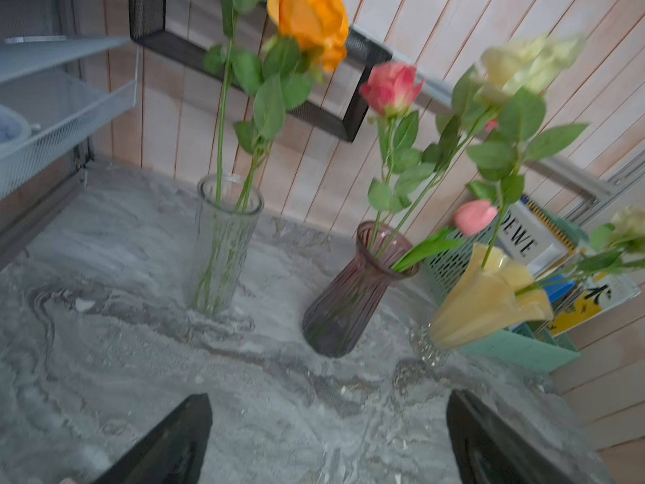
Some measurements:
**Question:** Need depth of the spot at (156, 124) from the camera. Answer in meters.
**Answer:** That's 0.562 m.

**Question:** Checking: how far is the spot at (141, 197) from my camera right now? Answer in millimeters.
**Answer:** 542 mm, roughly.

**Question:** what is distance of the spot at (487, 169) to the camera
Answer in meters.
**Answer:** Around 0.313 m.

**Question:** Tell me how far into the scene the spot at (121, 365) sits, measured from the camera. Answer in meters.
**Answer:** Maybe 0.339 m.

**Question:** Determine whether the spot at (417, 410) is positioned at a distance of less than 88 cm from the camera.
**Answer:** yes

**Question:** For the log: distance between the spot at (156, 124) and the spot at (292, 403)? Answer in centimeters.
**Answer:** It's about 55.8 cm.

